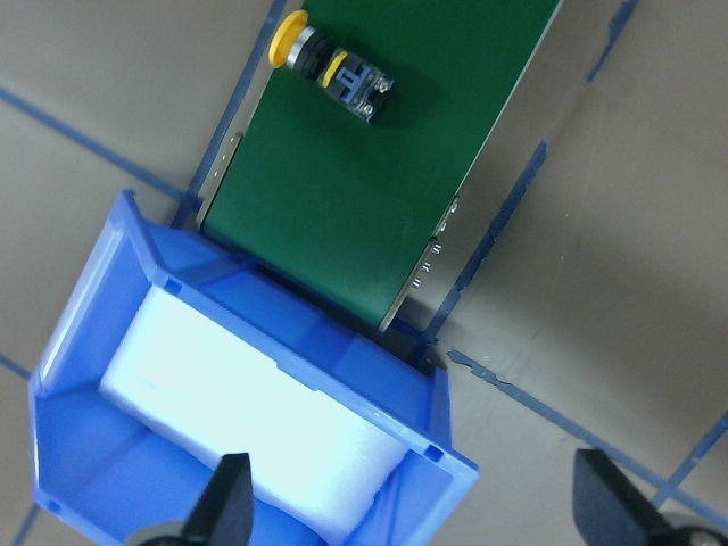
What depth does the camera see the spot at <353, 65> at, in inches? about 13.4 in
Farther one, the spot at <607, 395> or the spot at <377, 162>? the spot at <607, 395>
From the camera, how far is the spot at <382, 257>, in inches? about 14.8 in
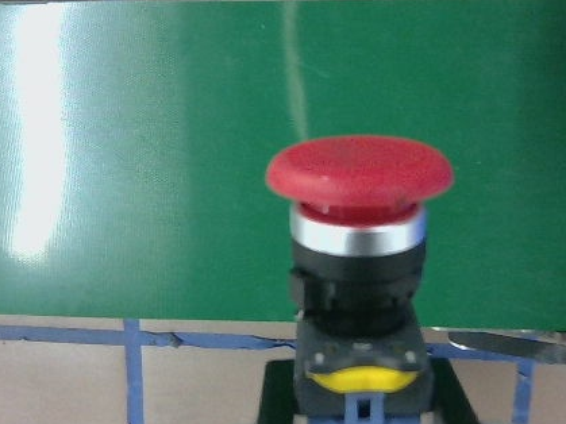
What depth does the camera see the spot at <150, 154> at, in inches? about 11.1 in
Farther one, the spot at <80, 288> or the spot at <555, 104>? the spot at <80, 288>
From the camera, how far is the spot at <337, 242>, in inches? about 5.1 in
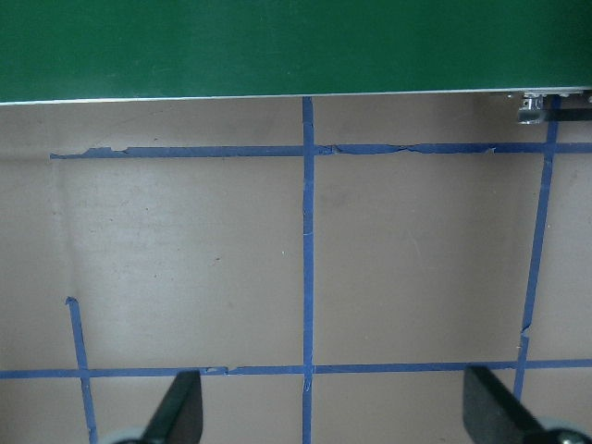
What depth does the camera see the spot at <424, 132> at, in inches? about 16.2 in
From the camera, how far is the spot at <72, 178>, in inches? about 16.3 in
